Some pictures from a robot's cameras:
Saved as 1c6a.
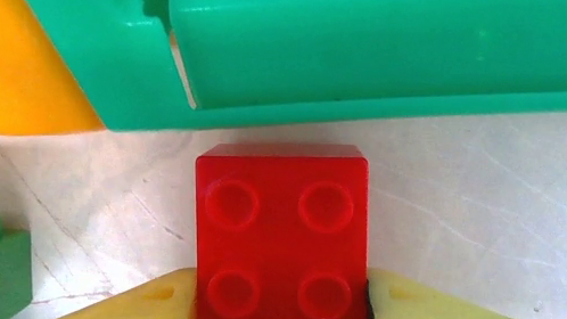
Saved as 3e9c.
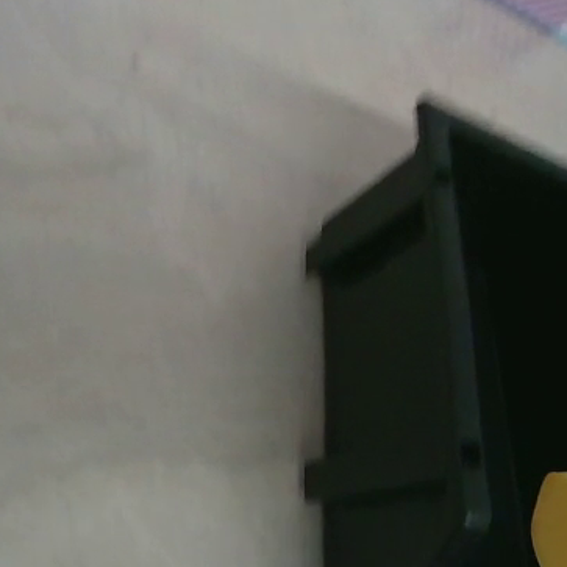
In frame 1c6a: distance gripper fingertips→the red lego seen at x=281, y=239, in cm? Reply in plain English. Measured from the fingertips, the red lego seen at x=281, y=239 is 1.9 centimeters away.
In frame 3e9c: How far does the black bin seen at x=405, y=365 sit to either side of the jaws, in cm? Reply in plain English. The lateral shift required before the jaws line up with the black bin seen at x=405, y=365 is 5.8 centimeters right.
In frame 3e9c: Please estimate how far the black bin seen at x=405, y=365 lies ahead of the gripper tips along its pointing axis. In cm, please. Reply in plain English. Measured along the approach axis, the fingertips are short of the black bin seen at x=405, y=365 by 9.6 centimeters.
